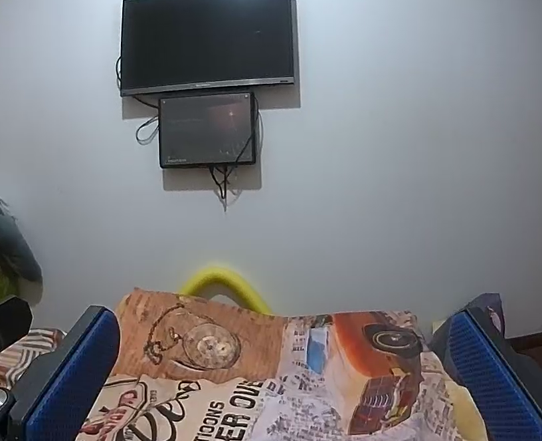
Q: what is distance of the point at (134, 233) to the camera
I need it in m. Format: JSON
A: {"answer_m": 1.750}
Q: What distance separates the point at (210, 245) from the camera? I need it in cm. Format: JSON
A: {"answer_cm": 173.9}
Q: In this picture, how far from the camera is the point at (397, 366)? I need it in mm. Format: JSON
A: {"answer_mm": 831}
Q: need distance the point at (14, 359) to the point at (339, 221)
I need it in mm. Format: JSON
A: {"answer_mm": 1338}
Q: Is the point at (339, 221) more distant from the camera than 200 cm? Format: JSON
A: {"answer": false}
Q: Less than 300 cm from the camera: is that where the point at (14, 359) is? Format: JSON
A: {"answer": true}
